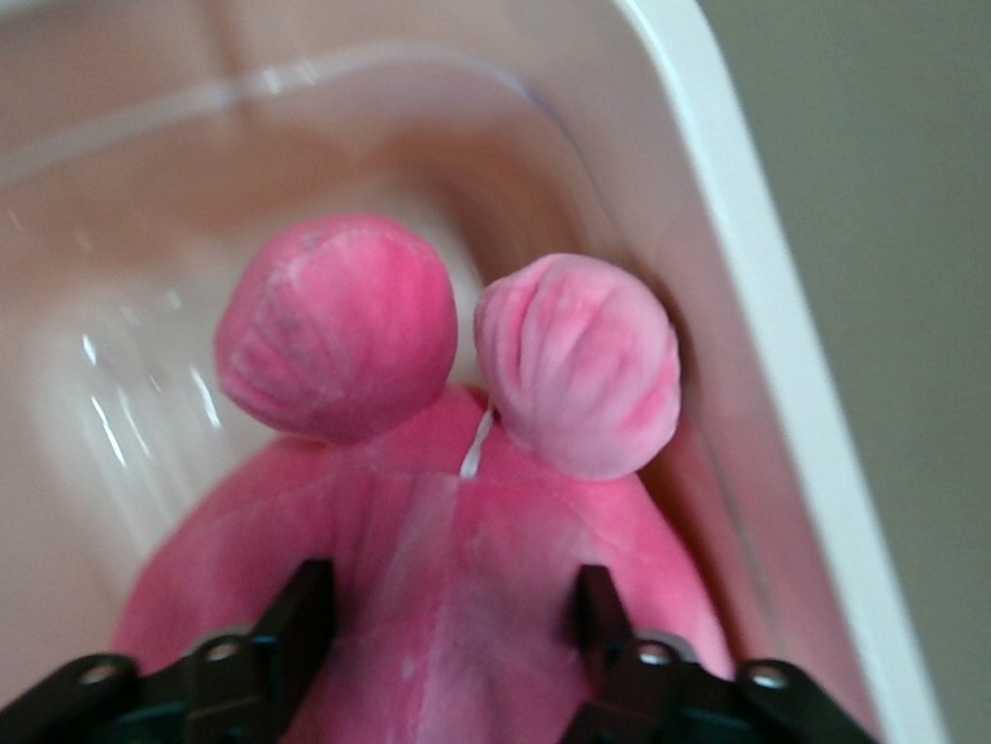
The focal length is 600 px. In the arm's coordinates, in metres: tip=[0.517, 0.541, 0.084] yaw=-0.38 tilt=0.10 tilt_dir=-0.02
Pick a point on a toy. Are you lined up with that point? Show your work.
Toy: pixel (465, 512)
Where the gripper would land: (459, 592)
Error right in the picture ~ 0.002 m
Error up in the picture ~ 0.025 m
Picture right, in the arm's axes = (cos(yaw), sin(yaw)) = (cos(-0.38), sin(-0.38)) = (0.929, -0.371)
Picture up, in the arm's axes = (-sin(yaw), cos(yaw)) = (0.371, 0.929)
Move = error right * picture right + error up * picture up = 0.002 * (0.929, -0.371) + 0.025 * (0.371, 0.929) = (0.011, 0.022) m
Goal = tip + move = (0.517, 0.541) + (0.011, 0.022) = (0.528, 0.563) m
Distance to move = sqrt(0.011**2 + 0.022**2) = 0.025 m
Lined up (within 0.02 m)? 0.025 >= 0.02, so no
